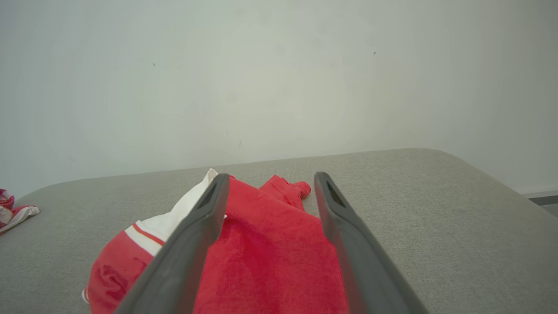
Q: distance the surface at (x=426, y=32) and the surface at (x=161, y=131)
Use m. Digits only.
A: 0.760
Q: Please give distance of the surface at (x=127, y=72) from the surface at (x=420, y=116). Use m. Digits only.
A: 0.822
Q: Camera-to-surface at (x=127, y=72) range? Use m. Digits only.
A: 0.575
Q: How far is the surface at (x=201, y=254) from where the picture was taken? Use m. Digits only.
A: 0.075
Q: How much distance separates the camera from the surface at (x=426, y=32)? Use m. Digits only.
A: 0.502
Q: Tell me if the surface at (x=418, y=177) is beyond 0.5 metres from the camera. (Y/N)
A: N
